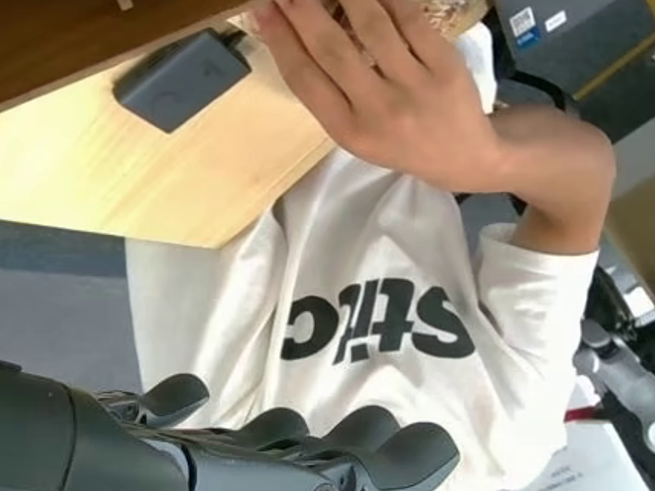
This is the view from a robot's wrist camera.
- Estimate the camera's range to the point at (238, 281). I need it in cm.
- Looks like 60.1 cm.
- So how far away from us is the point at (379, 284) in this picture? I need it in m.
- I'd estimate 0.635 m.
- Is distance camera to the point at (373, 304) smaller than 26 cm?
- No.
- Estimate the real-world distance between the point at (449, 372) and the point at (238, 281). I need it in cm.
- It comes to 21.6 cm.
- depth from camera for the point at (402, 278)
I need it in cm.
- 64.2 cm, roughly.
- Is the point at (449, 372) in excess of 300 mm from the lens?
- Yes.
